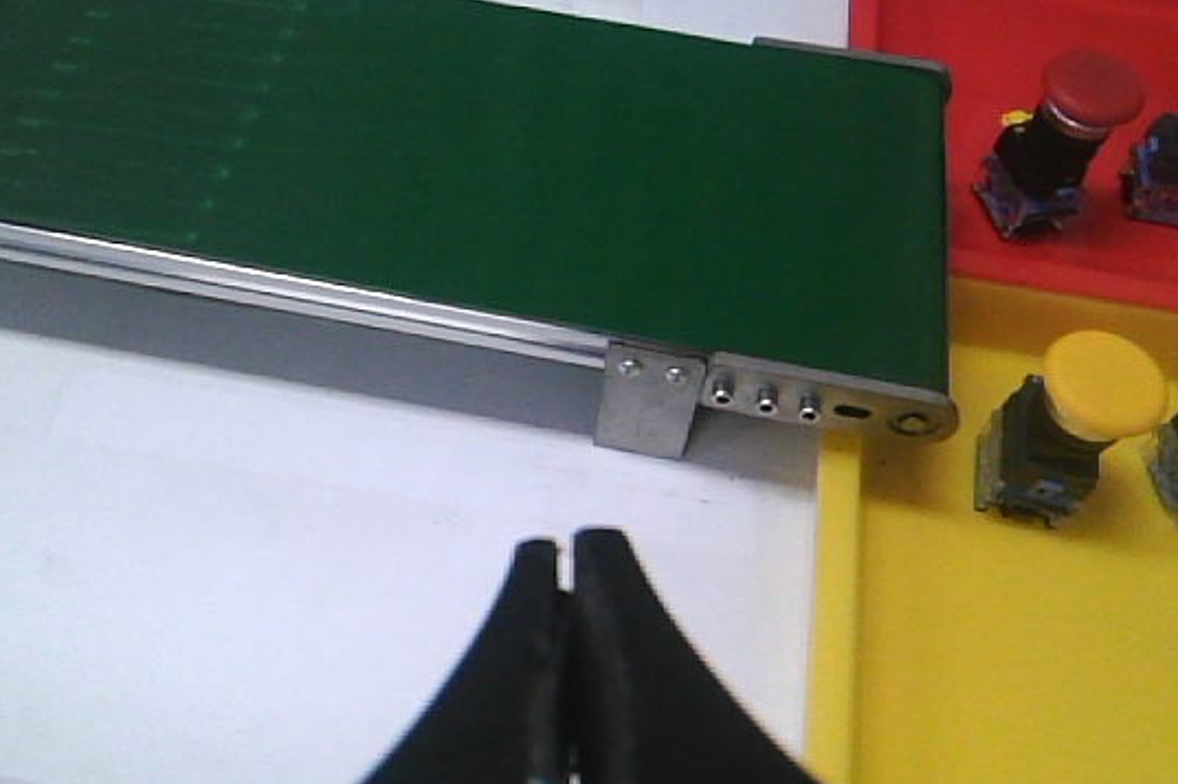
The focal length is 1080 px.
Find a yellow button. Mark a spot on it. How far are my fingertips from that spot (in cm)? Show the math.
Where the fingertips would meet: pixel (589, 620), depth ≈ 11.7 cm
Yellow button: pixel (1104, 381), depth ≈ 33.7 cm
Forward = object depth - fingertip depth = 33.7 - 11.7 = 22.0 cm
Right of the fingertips ≈ 16.5 cm
Down from the fingertips ≈ -1.4 cm
Straight-line distance = √(forward² + right² + down²) = √(22.0² + 16.5² + (-1.4)²) = 27.5 cm
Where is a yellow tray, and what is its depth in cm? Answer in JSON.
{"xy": [1040, 701], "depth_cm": 35.5}
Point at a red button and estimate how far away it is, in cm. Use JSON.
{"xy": [1088, 86], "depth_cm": 41.0}
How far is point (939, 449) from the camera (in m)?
0.408
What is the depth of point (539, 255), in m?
0.367
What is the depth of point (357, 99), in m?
0.403
